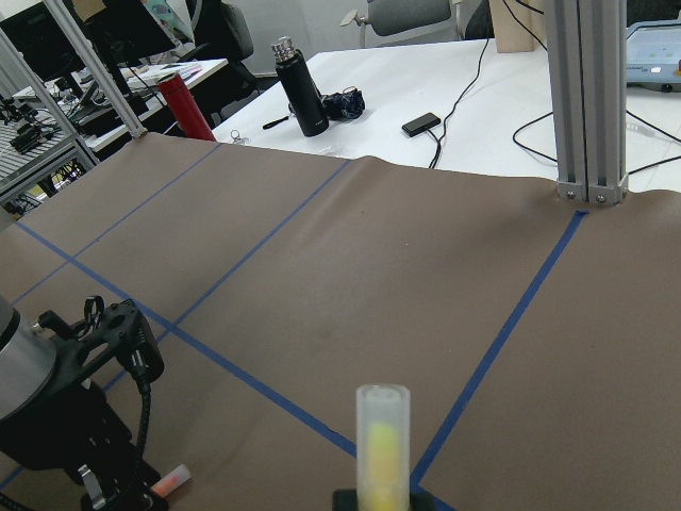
Which one is less deep in the scene, the aluminium post at <585, 96> or the yellow pen at <382, 448>? the yellow pen
What's the distance from my viewpoint to the surface at <449, 59>? Give it in centimeters. Round it. Spell it out. one hundred twenty-seven centimetres
How far back from the lens is the surface at <44, 265>? Give it in centimeters. Round it. Spell it out. ninety-six centimetres
Could you tell me how far apart the yellow pen at <382, 448> and the aluminium post at <585, 96> really are? Give it in centimeters. Round it. Spell it out. forty-five centimetres
If you measured straight from the surface at <44, 265> to the surface at <370, 55> with a ruler, what would you get? Give it in centimeters. Round it. Spell it out. one hundred seven centimetres
